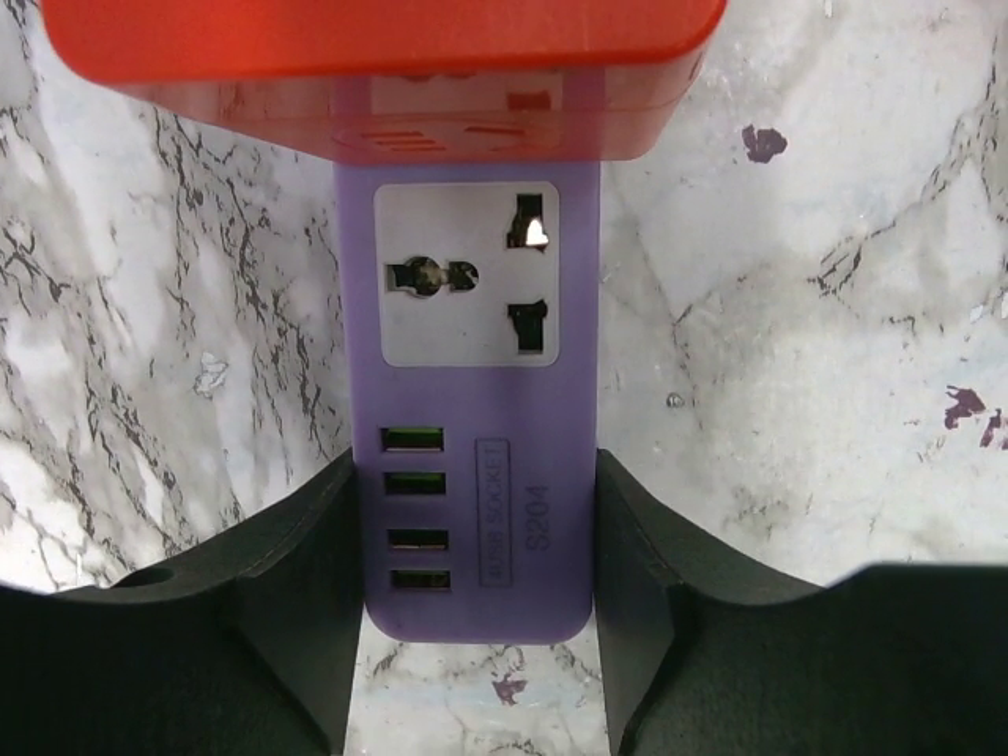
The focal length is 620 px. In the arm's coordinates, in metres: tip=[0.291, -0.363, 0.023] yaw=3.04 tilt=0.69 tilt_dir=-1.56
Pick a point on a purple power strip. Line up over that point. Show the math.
Purple power strip: pixel (509, 575)
Where the gripper would land: (481, 463)
Error right in the image ≈ 0.010 m
Error up in the image ≈ -0.016 m
Image right, in the arm's axes = (cos(yaw), sin(yaw)) = (cos(3.04), sin(3.04)) = (-0.995, 0.101)
Image up, in the arm's axes = (-sin(yaw), cos(yaw)) = (-0.101, -0.995)
Move = error right × image right + error up × image up = 0.010 × (-0.995, 0.101) + (-0.016) × (-0.101, -0.995) = (-0.008, 0.017) m
New position = tip + move = (0.291, -0.363) + (-0.008, 0.017) = (0.283, -0.346) m
Length of the move = √((-0.008)² + 0.017²) = 0.019 m
Lined up to begin with (within 0.02 m)? 0.019 < 0.02, so yes
